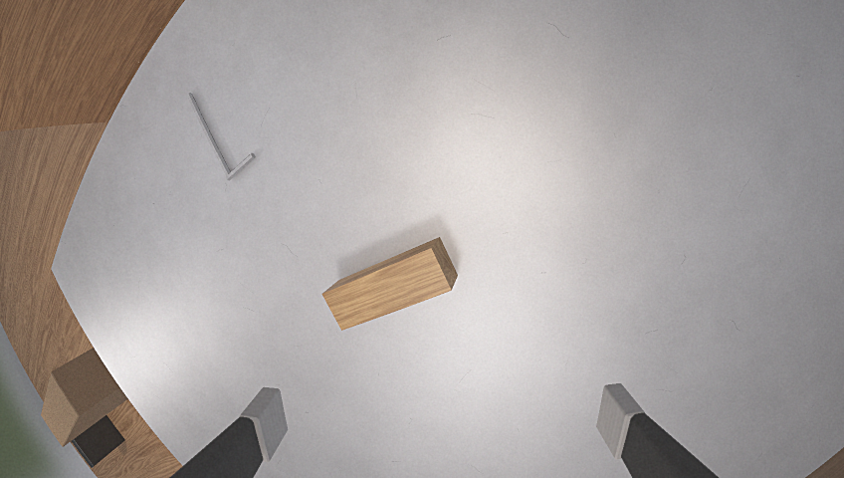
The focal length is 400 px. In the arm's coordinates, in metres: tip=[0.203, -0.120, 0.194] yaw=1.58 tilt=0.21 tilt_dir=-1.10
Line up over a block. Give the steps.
Block: pixel (392, 285)
Spot straight below the gripper: (482, 271)
Error right in the picture: about -0.045 m
Error up in the picture: about -0.002 m
Picture right, in the arm's axes = (cos(yaw), sin(yaw)) = (cos(1.58), sin(1.58)) = (-0.009, 1.000)
Picture up, in the arm's axes = (-sin(yaw), cos(yaw)) = (-1.000, -0.009)
Move = error right * picture right + error up * picture up = -0.045 * (-0.009, 1.000) + (-0.002) * (-1.000, -0.009) = (0.002, -0.045) m
Target = tip + move = (0.203, -0.120) + (0.002, -0.045) = (0.205, -0.165) m
Distance to move = sqrt(0.002^2 + (-0.045)^2) = 0.045 m
Lined up already (within 0.02 m)? 0.045 >= 0.02, so no
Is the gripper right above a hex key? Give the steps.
Hex key: pixel (214, 144)
Spot straight below the gripper: (482, 271)
Error right in the picture: about -0.174 m
Error up in the picture: about 0.079 m
Picture right, in the arm's axes = (cos(yaw), sin(yaw)) = (cos(1.58), sin(1.58)) = (-0.009, 1.000)
Picture up, in the arm's axes = (-sin(yaw), cos(yaw)) = (-1.000, -0.009)
Move = error right * picture right + error up * picture up = -0.174 * (-0.009, 1.000) + 0.079 * (-1.000, -0.009) = (-0.077, -0.175) m
Target = tip + move = (0.203, -0.120) + (-0.077, -0.175) = (0.126, -0.295) m
Distance to move = sqrt((-0.077)^2 + (-0.175)^2) = 0.191 m
Lined up (within 0.02 m)? 0.191 >= 0.02, so no
